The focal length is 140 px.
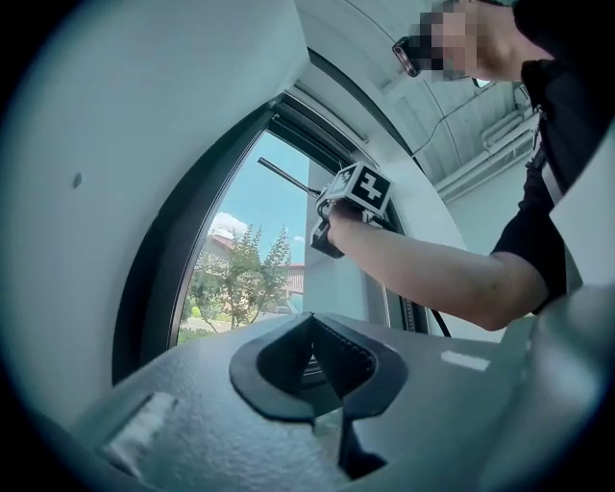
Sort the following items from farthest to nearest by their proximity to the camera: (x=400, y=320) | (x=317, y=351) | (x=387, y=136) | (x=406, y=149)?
(x=406, y=149), (x=387, y=136), (x=400, y=320), (x=317, y=351)

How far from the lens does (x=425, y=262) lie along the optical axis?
14.5cm

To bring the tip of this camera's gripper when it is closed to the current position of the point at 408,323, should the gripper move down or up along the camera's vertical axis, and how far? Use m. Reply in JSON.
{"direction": "down", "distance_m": 0.240}

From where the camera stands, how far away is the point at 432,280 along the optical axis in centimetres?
13.6

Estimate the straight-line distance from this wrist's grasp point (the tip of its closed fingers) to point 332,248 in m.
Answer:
0.180

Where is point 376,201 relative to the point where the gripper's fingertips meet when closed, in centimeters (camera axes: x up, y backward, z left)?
(11.4, -8.5, -8.7)

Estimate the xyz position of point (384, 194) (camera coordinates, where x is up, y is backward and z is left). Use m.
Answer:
(0.072, -0.196, -0.111)

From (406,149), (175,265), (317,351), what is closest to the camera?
(317,351)

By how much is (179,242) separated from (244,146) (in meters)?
0.253

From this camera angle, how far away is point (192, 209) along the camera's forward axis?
0.165 metres

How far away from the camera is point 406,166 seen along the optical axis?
0.698 metres

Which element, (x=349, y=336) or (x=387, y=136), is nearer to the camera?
(x=349, y=336)

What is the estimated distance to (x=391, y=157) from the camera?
814mm

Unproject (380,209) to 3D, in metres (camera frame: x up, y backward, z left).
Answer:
(0.048, -0.195, -0.101)

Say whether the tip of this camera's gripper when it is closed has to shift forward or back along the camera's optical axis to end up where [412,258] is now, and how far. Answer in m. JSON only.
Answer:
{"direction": "forward", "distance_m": 0.045}

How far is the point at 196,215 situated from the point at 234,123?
8.58 inches

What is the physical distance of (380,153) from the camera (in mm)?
912

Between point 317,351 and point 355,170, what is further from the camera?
point 355,170

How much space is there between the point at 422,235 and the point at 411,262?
0.551 m

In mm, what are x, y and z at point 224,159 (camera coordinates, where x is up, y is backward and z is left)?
(158, -227, 161)

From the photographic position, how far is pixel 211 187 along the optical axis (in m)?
0.195

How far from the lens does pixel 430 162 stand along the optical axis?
1307 mm

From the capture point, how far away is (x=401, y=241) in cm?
17.2

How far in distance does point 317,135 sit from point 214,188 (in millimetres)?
524

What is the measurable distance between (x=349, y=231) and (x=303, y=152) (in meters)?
0.568

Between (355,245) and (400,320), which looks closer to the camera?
(355,245)

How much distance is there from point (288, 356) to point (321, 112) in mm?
932
